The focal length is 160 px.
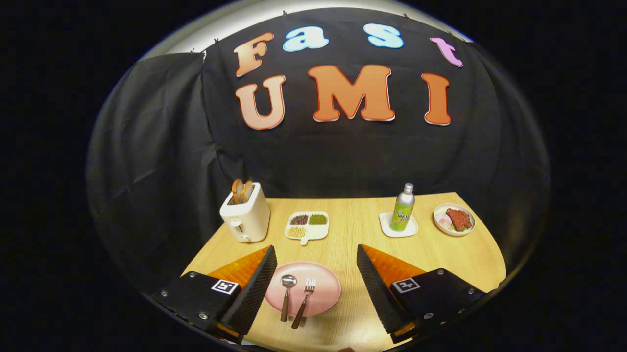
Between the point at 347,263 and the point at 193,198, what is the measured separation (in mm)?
823

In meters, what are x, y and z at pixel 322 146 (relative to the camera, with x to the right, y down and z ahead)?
(0.022, -0.190, 0.729)

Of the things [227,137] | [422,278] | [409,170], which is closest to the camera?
[422,278]

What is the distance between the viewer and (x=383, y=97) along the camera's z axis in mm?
544

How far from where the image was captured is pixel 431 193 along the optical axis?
720mm

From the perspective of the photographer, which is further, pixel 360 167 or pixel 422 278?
pixel 360 167

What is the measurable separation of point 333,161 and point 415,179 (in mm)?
437

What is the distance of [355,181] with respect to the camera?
0.79m

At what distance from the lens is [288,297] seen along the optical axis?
29.0 centimetres

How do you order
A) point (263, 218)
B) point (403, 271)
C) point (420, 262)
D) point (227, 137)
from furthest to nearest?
point (227, 137) > point (263, 218) > point (420, 262) > point (403, 271)

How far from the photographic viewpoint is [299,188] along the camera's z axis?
0.88 meters

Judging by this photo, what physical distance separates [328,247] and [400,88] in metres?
0.77

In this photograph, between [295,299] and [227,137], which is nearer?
[295,299]

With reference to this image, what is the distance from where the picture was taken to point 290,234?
53.4cm

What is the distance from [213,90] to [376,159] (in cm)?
101.1

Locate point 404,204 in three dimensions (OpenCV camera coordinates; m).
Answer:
(0.261, 0.074, 0.425)

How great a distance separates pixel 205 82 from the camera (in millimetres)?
586

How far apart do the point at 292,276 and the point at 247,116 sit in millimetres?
824

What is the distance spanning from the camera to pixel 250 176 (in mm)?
916

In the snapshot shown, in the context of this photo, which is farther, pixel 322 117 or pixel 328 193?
pixel 328 193

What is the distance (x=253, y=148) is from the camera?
31.83 inches

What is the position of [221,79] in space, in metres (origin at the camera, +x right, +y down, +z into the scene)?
(-0.542, -0.671, 0.597)

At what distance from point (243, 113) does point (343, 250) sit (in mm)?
841
